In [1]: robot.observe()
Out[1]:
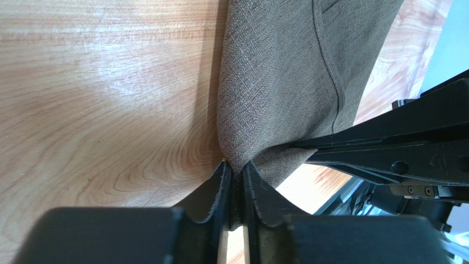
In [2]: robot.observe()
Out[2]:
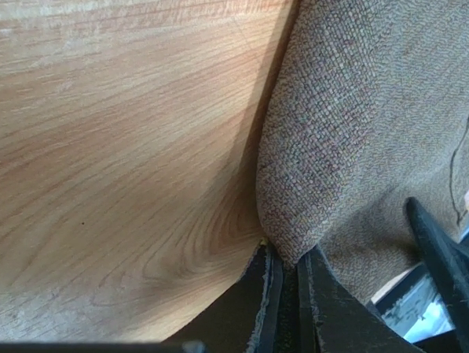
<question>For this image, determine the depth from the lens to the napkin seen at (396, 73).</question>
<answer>6.1in</answer>
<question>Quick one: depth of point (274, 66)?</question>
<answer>4.7in</answer>
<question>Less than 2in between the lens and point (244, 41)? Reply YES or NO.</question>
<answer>NO</answer>
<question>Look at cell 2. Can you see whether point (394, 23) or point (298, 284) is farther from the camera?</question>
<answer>point (394, 23)</answer>
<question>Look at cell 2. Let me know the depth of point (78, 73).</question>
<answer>3.3in</answer>
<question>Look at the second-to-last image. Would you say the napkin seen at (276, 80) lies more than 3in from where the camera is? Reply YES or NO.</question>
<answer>YES</answer>
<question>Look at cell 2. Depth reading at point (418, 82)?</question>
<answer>6.8in</answer>
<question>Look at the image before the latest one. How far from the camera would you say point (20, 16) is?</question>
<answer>2.9in</answer>
